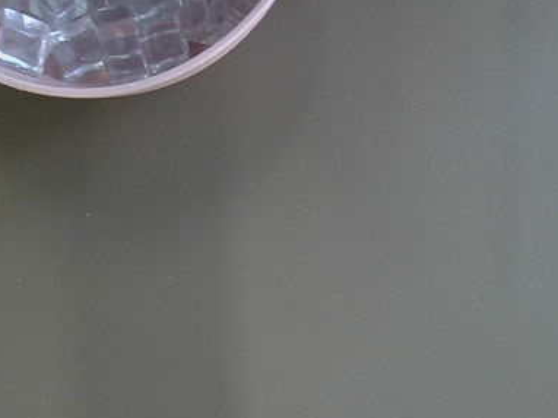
The photo places the spot at (32, 108) at a depth of 37.1 cm.
The camera is separated from the spot at (102, 35) by 31.9 cm.
From where the picture was taken, the spot at (168, 192) is about 36.7 cm away.
The range from the camera to the spot at (517, 357) is 35.9 cm.
From the lens, the spot at (453, 170) is about 36.2 cm away.
The depth of the spot at (339, 168) is 36.4 cm.
In this image, the depth of the spot at (241, 237) is roughly 36.5 cm.
The spot at (32, 108) and the spot at (241, 237) are 13.8 cm apart.
